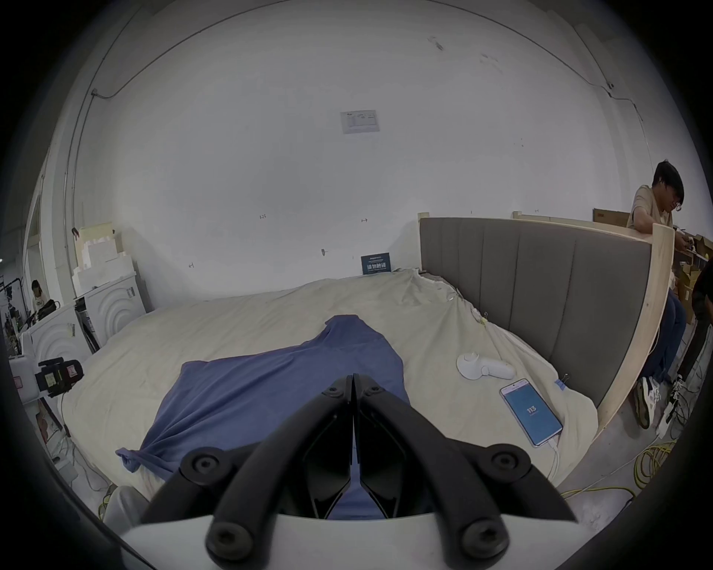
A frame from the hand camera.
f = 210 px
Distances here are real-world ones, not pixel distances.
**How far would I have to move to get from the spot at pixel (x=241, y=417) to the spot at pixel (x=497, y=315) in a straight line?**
70 cm

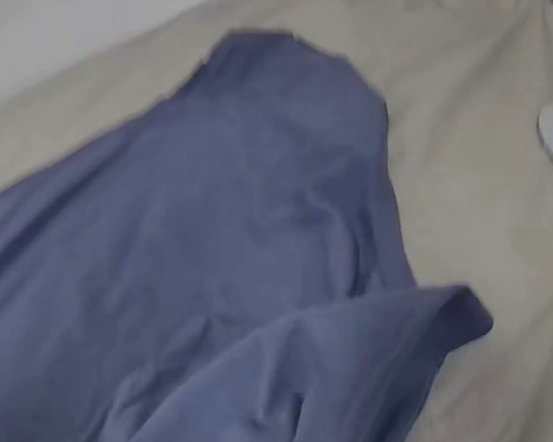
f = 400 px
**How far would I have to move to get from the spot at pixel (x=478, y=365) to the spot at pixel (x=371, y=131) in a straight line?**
20 cm

